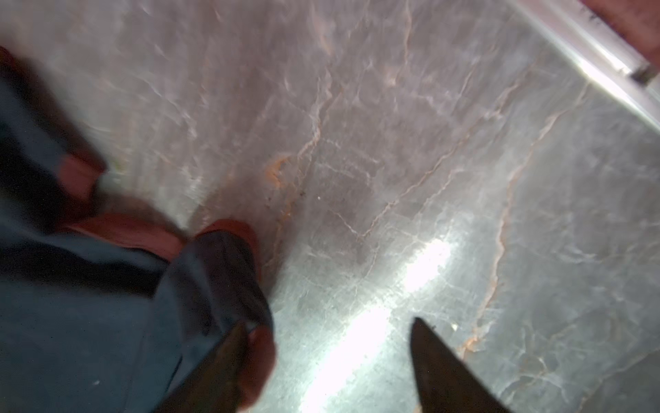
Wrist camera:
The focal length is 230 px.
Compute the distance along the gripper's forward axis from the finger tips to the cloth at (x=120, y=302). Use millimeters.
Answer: 32 millimeters from the fingertips.
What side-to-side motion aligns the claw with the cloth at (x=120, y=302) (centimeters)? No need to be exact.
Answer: From here, 11 centimeters to the left.
